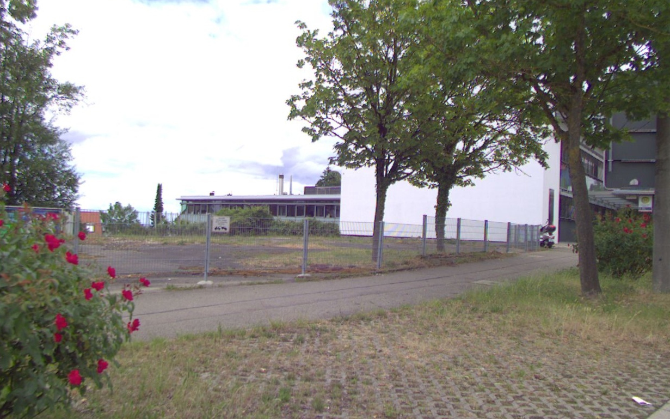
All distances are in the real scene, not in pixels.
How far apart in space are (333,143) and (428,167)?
403cm

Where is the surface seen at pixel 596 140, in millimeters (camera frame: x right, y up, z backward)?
(4711, 1203, -10427)

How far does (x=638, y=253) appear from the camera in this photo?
40.7 ft

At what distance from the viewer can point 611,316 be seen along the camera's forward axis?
7.54m

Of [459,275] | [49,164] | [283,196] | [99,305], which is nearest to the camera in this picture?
[99,305]

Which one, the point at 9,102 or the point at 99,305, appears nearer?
the point at 99,305

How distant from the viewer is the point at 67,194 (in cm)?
3100

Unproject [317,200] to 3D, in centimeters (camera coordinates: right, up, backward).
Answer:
(-205, 90, -5867)

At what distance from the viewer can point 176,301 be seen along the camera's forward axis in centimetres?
782

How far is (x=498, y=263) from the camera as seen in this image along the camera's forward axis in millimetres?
16389

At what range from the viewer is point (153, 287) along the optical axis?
9.07 m

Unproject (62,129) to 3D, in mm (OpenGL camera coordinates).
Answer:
(-16721, 4698, -31646)

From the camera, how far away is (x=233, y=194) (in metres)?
66.1

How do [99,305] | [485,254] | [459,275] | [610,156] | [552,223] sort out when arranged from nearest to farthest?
[99,305] → [459,275] → [610,156] → [485,254] → [552,223]

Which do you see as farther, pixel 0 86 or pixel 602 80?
pixel 0 86

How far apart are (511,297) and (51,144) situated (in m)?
28.8

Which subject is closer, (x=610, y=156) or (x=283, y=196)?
(x=610, y=156)

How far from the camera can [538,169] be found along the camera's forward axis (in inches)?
1199

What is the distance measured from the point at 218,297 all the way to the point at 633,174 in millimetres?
11727

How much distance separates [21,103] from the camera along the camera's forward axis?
28.0 meters

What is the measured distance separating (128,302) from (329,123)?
30.4ft

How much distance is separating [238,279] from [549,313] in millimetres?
5529

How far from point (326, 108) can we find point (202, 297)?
7.92 m
